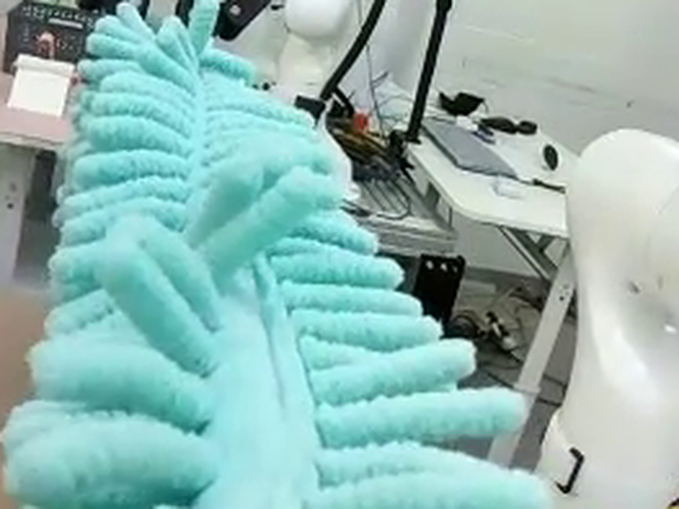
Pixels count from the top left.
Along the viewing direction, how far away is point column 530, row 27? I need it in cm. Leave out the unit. 349.5
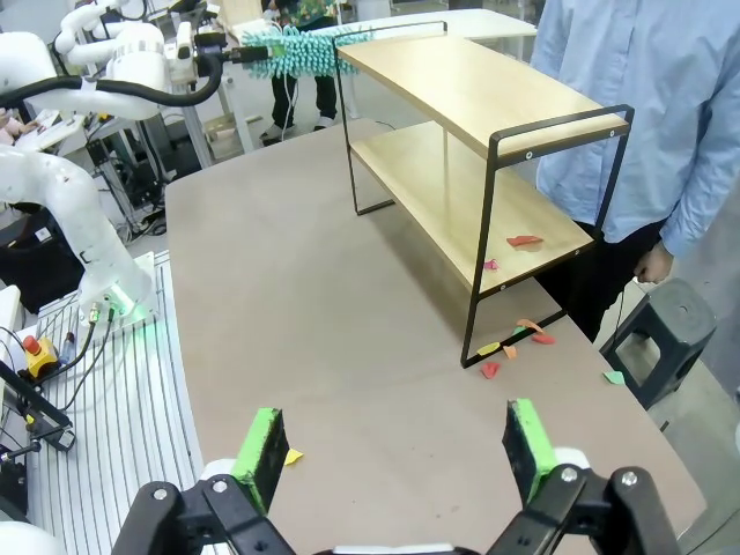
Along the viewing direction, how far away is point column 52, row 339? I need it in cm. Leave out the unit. 86.3
